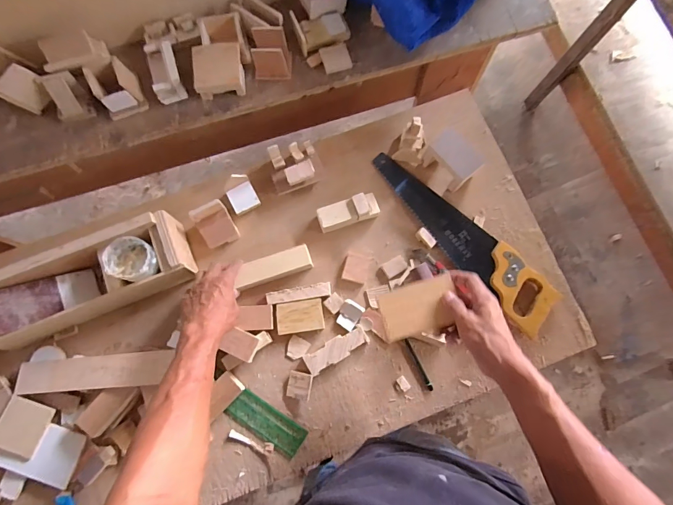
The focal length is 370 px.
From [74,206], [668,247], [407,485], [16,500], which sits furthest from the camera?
[74,206]

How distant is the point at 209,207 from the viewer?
0.643 metres

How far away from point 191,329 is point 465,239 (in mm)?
467

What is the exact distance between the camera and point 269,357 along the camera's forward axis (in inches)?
24.39

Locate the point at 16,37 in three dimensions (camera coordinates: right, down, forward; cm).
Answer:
(-52.4, -35.0, 64.3)

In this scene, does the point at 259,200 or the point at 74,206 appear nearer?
the point at 259,200

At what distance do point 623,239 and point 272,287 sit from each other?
1.451m

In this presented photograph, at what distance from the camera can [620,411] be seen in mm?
1229

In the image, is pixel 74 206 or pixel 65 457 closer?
pixel 65 457

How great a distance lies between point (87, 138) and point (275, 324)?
47.2cm

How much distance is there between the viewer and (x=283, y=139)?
4.867 ft

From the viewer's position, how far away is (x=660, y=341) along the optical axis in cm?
134.4

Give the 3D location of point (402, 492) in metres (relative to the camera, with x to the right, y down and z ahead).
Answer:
(0.065, 0.237, 0.354)

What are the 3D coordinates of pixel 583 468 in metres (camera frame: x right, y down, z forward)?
(0.244, 0.215, 0.355)

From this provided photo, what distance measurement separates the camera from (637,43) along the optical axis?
166.8 centimetres

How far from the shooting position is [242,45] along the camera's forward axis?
70.4 cm

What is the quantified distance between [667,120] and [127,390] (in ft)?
6.952

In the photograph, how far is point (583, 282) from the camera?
4.565 ft

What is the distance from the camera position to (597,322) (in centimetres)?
135.9

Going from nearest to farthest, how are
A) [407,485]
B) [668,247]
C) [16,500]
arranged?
[407,485] → [16,500] → [668,247]

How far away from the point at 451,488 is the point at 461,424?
1.090m

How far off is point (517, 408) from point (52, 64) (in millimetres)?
857

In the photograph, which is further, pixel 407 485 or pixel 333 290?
pixel 333 290
